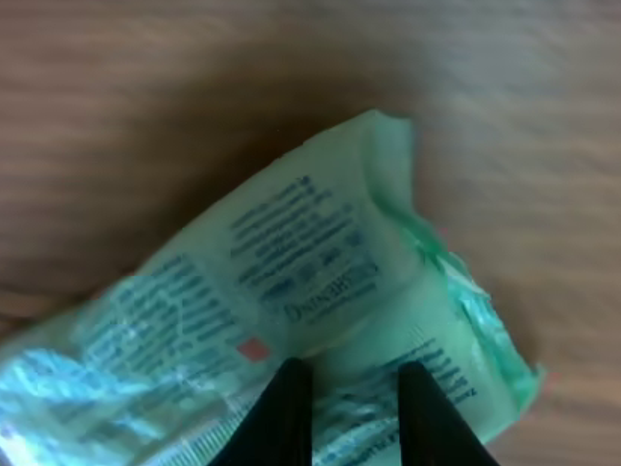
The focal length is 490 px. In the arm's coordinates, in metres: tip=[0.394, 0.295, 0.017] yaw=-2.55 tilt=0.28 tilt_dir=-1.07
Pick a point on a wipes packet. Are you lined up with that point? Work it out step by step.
Wipes packet: at (309, 272)
Where the gripper would land: (369, 387)
Error right in the image ≈ -0.012 m
Error up in the image ≈ 0.024 m
Image right, in the arm's axes = (cos(yaw), sin(yaw)) = (cos(-2.55), sin(-2.55)) = (-0.830, -0.558)
Image up, in the arm's axes = (-sin(yaw), cos(yaw)) = (0.558, -0.830)
Move = error right × image right + error up × image up = -0.012 × (-0.830, -0.558) + 0.024 × (0.558, -0.830) = (0.023, -0.013) m
New position = tip + move = (0.394, 0.295) + (0.023, -0.013) = (0.417, 0.282) m
Distance to move = √(0.023² + (-0.013)²) = 0.026 m
Lined up (within 0.02 m)? 0.026 ≥ 0.02, so no
